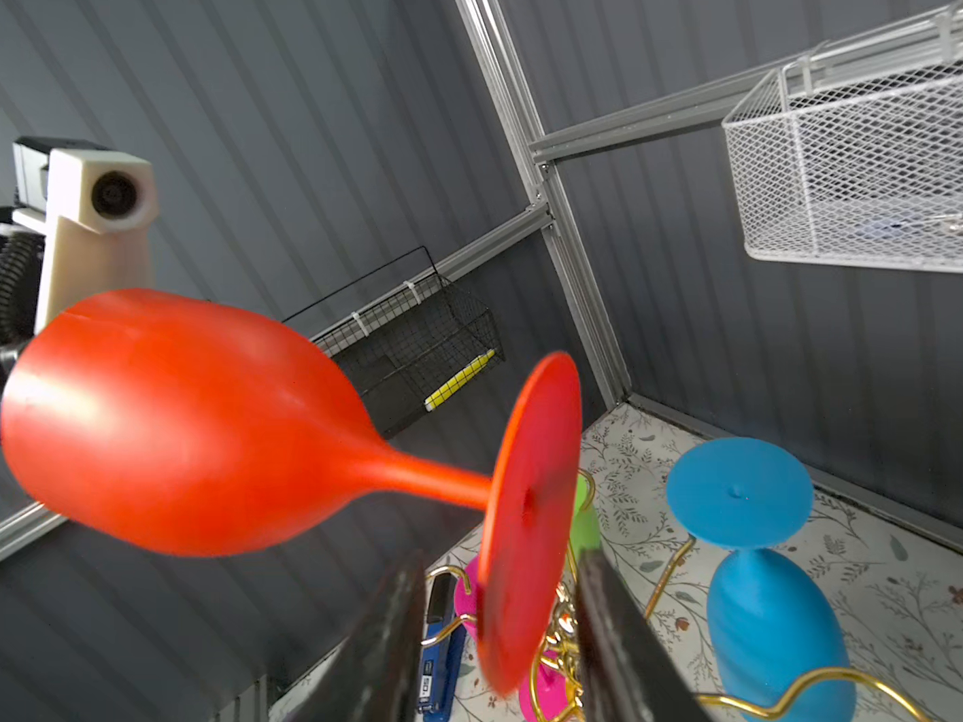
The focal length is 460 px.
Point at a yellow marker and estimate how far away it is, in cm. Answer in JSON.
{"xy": [474, 366], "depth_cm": 60.9}
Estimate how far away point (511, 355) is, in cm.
81.6
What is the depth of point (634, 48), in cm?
53.1
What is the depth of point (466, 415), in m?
0.789
